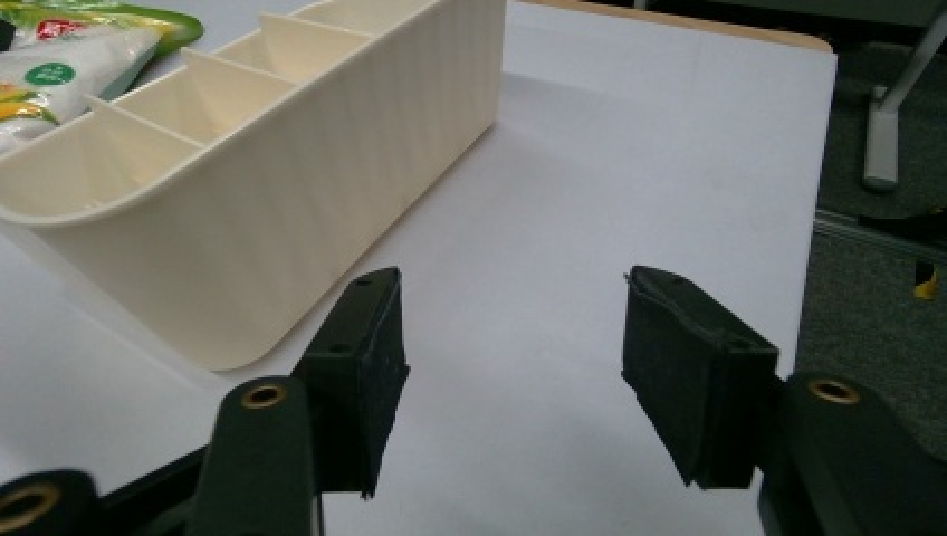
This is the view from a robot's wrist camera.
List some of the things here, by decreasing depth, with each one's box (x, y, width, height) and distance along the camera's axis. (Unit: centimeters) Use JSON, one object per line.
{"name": "gray metal leg", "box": [862, 0, 85, 192], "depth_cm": 120.2}
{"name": "plastic food package", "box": [0, 0, 203, 154], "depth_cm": 31.7}
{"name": "white plastic organizer box", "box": [0, 0, 505, 371], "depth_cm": 13.5}

